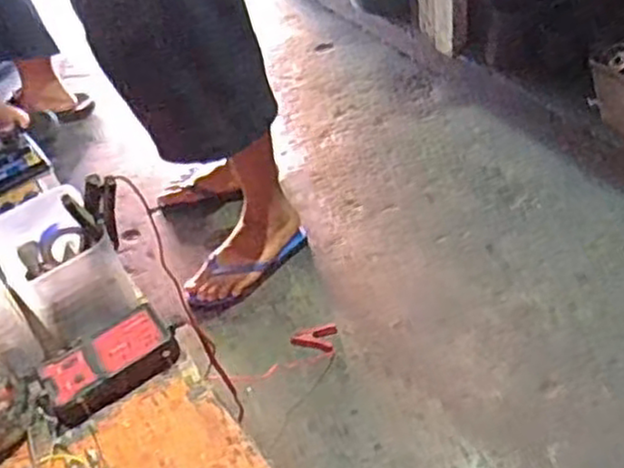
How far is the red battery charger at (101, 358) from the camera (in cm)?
61.3
